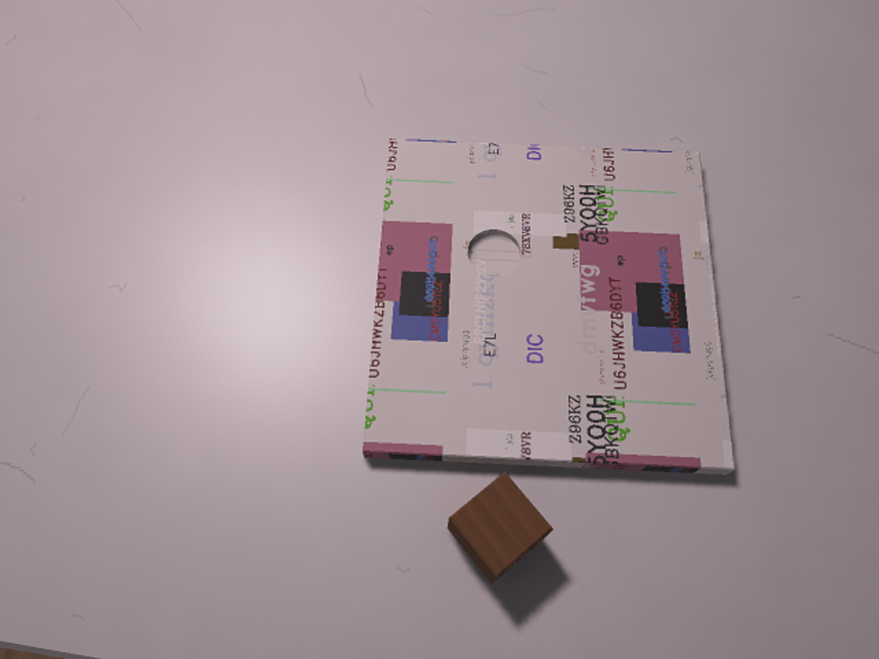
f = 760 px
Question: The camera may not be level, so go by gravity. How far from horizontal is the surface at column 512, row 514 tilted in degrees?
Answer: 0

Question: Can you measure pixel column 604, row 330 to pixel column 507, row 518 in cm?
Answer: 8.4

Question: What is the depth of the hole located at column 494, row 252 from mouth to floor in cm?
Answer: 0.4

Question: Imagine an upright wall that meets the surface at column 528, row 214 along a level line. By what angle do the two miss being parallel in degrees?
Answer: 90

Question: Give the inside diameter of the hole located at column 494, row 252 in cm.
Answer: 2.1

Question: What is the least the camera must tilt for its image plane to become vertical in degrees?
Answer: 67

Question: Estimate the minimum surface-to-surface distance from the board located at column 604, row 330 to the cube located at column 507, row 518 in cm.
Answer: 0.8

